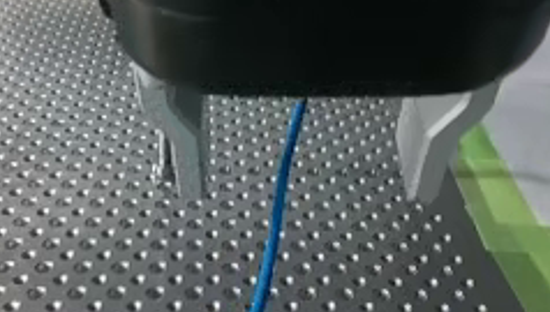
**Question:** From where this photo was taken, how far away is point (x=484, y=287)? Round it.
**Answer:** Approximately 39 cm.

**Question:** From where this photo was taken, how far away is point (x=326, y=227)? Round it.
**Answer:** Approximately 43 cm.

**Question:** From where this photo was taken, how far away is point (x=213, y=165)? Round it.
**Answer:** Approximately 48 cm.

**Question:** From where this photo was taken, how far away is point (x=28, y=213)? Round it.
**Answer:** Approximately 41 cm.

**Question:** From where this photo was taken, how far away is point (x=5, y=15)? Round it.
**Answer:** Approximately 68 cm.

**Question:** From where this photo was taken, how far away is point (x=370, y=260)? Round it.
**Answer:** Approximately 40 cm.

